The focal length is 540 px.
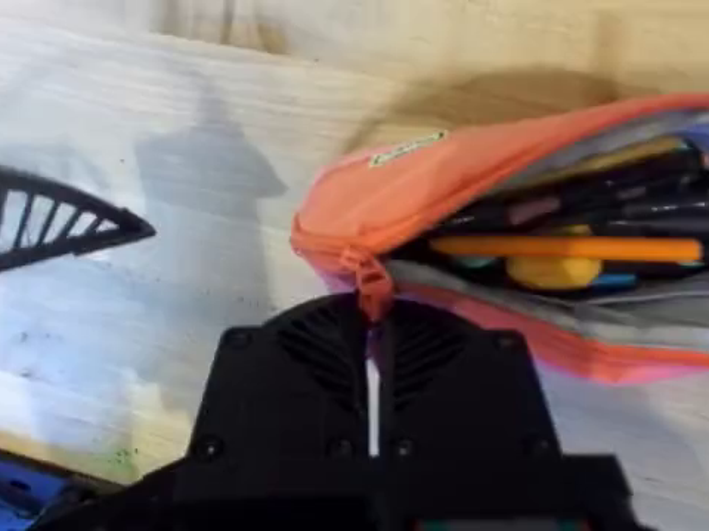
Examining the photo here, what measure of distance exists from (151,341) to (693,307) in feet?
0.950

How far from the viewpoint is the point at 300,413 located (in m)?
0.121

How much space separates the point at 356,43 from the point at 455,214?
104 millimetres

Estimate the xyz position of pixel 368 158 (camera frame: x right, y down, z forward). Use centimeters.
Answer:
(0.6, -4.8, 23.9)

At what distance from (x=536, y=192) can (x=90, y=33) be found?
0.825 feet

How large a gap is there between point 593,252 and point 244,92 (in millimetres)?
193

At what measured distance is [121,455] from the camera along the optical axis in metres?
0.358

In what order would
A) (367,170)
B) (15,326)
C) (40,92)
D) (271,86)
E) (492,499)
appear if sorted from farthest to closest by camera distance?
1. (15,326)
2. (40,92)
3. (271,86)
4. (367,170)
5. (492,499)

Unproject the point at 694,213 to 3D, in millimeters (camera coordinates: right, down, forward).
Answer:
(148, -23, 231)

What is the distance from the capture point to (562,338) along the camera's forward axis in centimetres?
22.1

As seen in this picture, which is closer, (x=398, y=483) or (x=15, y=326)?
(x=398, y=483)

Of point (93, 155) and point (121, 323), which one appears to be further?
point (121, 323)

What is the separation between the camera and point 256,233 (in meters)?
0.306

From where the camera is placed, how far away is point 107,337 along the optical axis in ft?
1.115

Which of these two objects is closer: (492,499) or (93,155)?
(492,499)

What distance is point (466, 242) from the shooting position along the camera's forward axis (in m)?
0.244

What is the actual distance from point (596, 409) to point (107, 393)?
0.295m

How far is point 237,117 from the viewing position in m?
0.293

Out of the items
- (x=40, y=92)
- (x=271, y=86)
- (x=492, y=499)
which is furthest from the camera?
(x=40, y=92)

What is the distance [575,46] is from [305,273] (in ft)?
0.591

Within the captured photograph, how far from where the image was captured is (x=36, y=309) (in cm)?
34.5

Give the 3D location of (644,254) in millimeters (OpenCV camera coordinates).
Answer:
(125, -5, 230)

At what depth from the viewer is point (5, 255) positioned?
15.6 centimetres
